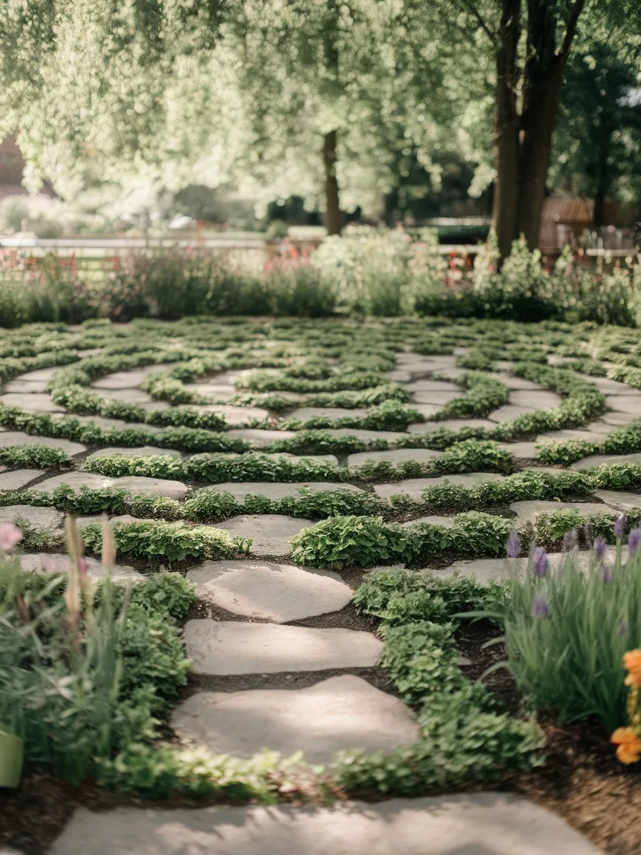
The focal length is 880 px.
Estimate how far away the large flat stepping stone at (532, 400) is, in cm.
605.5
